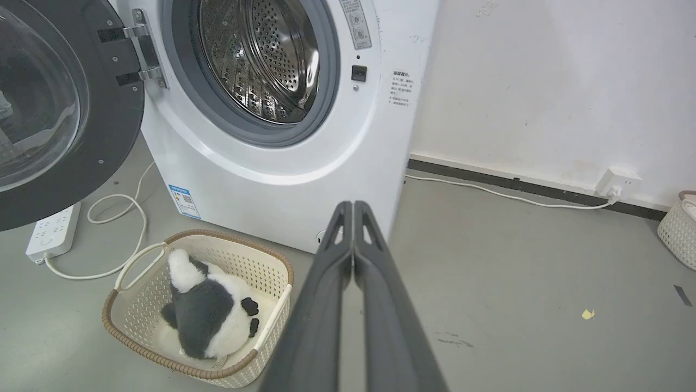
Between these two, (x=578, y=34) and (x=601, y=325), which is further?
(x=578, y=34)

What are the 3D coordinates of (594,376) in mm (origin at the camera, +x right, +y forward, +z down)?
(508, 517, 377)

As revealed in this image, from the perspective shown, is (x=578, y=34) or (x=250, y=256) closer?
(x=250, y=256)

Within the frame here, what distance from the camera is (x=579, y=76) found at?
73.2 cm

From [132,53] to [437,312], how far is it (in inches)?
31.91

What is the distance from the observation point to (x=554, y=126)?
82.7cm

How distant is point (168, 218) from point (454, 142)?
97.5 cm

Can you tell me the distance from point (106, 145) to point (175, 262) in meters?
0.26

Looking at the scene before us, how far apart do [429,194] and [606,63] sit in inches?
23.93

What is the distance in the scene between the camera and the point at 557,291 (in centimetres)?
67.3

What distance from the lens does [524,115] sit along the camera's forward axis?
2.740 feet

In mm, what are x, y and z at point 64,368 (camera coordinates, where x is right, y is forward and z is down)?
(-554, 478, 343)

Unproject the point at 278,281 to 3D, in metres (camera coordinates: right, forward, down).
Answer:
(-0.149, 0.570, 0.187)

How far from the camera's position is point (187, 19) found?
0.48 meters

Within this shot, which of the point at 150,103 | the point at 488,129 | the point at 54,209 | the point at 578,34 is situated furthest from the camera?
the point at 488,129

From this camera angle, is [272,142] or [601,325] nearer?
[272,142]

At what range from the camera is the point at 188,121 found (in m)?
0.57

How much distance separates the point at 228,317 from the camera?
1.531ft

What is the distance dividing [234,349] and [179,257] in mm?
208

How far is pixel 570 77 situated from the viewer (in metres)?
0.74

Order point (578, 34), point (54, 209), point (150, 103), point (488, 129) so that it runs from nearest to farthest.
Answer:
point (54, 209) < point (150, 103) < point (578, 34) < point (488, 129)

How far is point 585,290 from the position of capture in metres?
0.68

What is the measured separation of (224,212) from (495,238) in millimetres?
782
